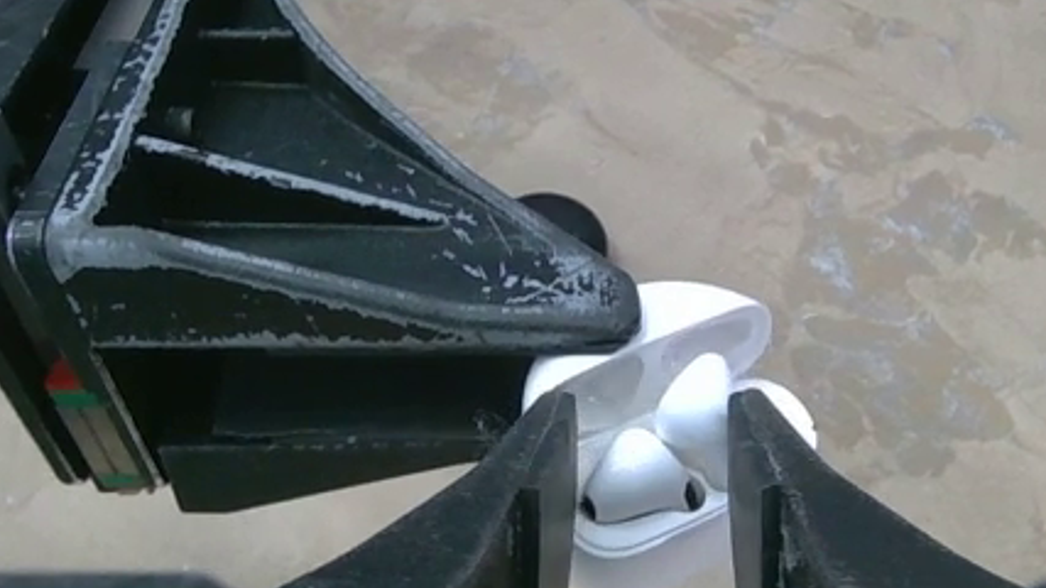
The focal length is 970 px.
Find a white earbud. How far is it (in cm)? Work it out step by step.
Position in the image: (638, 478)
Edges: (606, 524), (674, 456)
Size in the image = √((674 - 606)² + (524 - 456)²) = 96 px
Actual size ≈ 1.5 cm
Distance from the camera = focal length × actual size / size in the image = 970 × 1.5 / 96 = 15.2 cm
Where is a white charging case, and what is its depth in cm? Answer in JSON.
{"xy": [694, 319], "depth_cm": 15.6}
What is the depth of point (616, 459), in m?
0.15
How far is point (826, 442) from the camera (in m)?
0.34
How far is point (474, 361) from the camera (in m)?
0.17
